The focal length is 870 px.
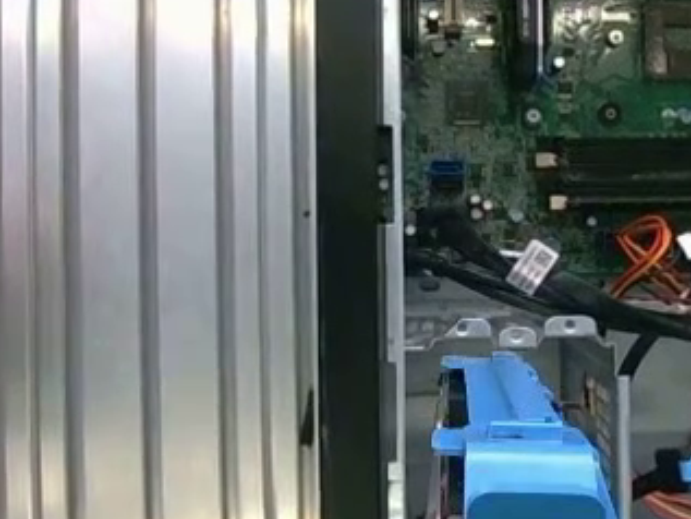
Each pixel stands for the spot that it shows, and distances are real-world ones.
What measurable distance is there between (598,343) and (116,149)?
28.0 cm

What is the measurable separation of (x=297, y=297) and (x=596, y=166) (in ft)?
0.55

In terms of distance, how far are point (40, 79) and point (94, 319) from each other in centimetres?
12.7

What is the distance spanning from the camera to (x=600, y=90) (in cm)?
41.9

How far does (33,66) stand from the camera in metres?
0.47

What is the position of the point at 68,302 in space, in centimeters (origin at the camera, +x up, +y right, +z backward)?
(-2.2, -14.2, -46.8)

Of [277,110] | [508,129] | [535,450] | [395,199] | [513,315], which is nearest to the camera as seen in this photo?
[535,450]

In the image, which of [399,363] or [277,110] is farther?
[277,110]

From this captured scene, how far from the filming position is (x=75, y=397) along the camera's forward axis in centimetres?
46.9

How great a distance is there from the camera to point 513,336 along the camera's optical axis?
287mm

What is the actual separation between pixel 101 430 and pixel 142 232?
104 millimetres

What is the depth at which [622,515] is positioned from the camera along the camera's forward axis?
291 millimetres

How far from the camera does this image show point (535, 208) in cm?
42.1

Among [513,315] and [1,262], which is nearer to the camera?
[513,315]

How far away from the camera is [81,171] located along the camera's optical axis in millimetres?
465

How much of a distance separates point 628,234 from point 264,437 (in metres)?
0.21

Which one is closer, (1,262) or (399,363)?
(399,363)

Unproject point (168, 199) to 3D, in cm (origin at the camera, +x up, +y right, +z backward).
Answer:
(3.1, -9.0, -46.1)

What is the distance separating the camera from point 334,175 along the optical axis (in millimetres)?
274

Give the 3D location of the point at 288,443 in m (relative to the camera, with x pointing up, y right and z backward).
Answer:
(-0.095, -0.028, -0.457)

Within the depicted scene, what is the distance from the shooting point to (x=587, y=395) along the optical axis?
30.3cm

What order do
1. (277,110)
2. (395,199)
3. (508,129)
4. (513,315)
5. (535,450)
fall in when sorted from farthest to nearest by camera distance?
(277,110) > (508,129) > (513,315) > (395,199) > (535,450)

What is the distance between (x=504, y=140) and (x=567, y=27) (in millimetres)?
65
